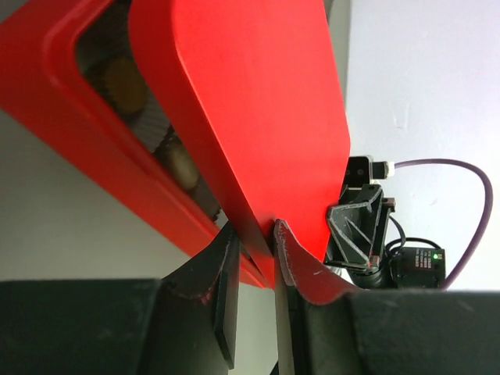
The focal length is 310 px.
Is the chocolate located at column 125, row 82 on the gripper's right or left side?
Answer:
Left.
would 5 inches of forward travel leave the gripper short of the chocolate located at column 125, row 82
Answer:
Nope.
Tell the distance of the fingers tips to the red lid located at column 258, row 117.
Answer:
2.1 inches.
